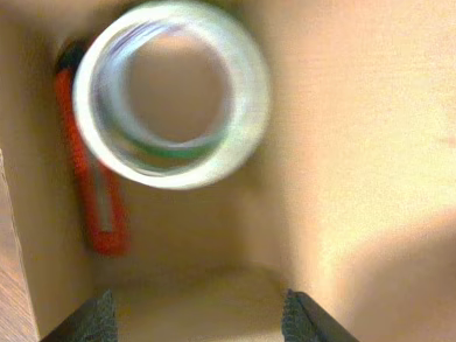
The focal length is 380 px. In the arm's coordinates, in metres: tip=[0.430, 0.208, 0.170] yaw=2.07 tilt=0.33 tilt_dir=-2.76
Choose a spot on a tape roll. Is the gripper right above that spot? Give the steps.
Tape roll: at (196, 18)
Where the gripper would land: (192, 194)
Offset right in the picture ≈ 0.001 m
Offset up in the picture ≈ 0.103 m
Picture right, in the arm's axes = (cos(yaw), sin(yaw)) = (cos(2.07), sin(2.07)) = (-0.479, 0.878)
Picture up, in the arm's axes = (-sin(yaw), cos(yaw)) = (-0.878, -0.479)
Move = offset right × picture right + offset up × picture up = 0.001 × (-0.479, 0.878) + 0.103 × (-0.878, -0.479) = (-0.091, -0.048) m
Goal = tip + move = (0.430, 0.208) + (-0.091, -0.048) = (0.339, 0.160) m
Length of the move = √((-0.091)² + (-0.048)²) = 0.103 m
Lined up (within 0.02 m)? 0.103 ≥ 0.02, so no
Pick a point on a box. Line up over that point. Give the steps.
Box: at (374, 213)
Where the gripper would land: (192, 194)
Offset right in the picture ≈ 0.095 m
Offset up in the picture ≈ 0.004 m
Picture right, in the arm's axes = (cos(yaw), sin(yaw)) = (cos(2.07), sin(2.07)) = (-0.479, 0.878)
Picture up, in the arm's axes = (-sin(yaw), cos(yaw)) = (-0.878, -0.479)
Move = offset right × picture right + offset up × picture up = 0.095 × (-0.479, 0.878) + 0.004 × (-0.878, -0.479) = (-0.049, 0.081) m
Goal = tip + move = (0.430, 0.208) + (-0.049, 0.081) = (0.381, 0.289) m
Length of the move = √((-0.049)² + 0.081²) = 0.095 m
Already lined up (within 0.02 m)? 0.095 ≥ 0.02, so no
